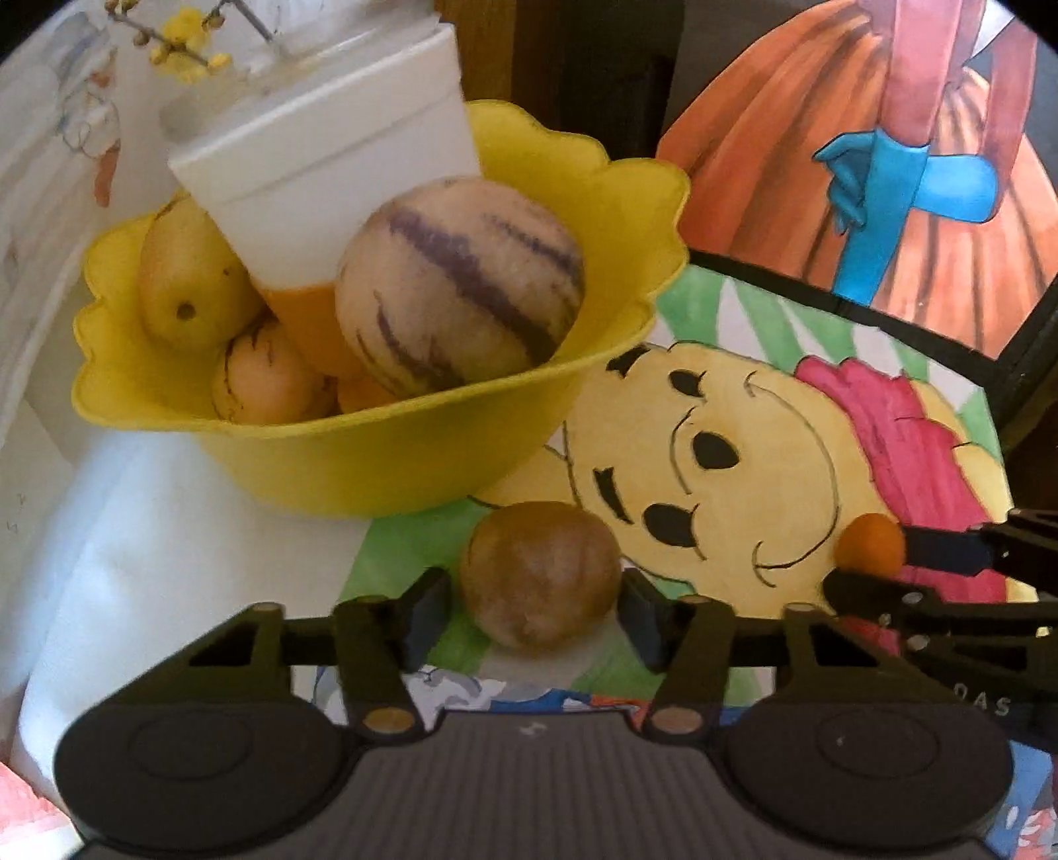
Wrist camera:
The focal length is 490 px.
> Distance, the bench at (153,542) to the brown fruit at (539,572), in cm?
about 16.3 cm
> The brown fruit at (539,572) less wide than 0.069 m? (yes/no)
yes
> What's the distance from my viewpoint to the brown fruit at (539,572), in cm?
about 12.7 cm
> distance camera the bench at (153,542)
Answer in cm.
about 15.6 cm
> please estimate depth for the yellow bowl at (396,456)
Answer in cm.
about 11.3 cm
